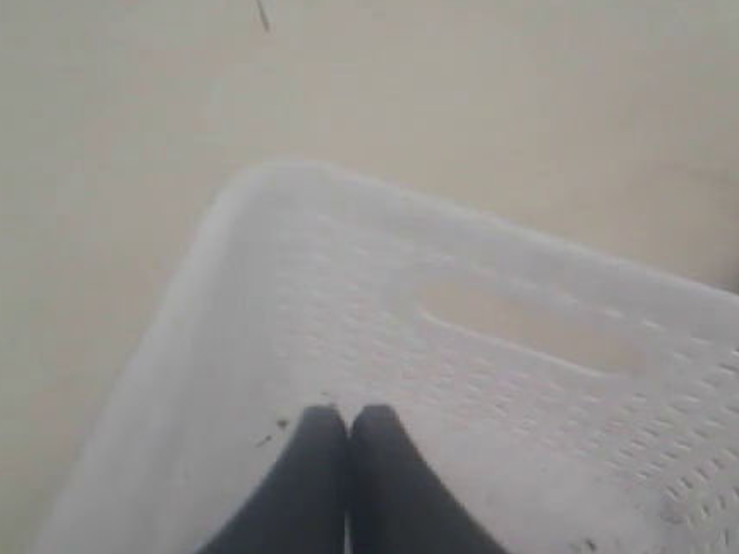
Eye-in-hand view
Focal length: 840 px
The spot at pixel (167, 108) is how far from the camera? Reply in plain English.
The spot at pixel (167, 108) appears at a camera distance of 29.6 cm.
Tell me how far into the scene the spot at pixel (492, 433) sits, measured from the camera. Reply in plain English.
The z-distance from the camera to the spot at pixel (492, 433) is 24.4 cm.
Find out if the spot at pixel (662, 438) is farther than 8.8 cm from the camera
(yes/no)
Yes.
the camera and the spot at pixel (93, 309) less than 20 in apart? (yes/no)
Yes.
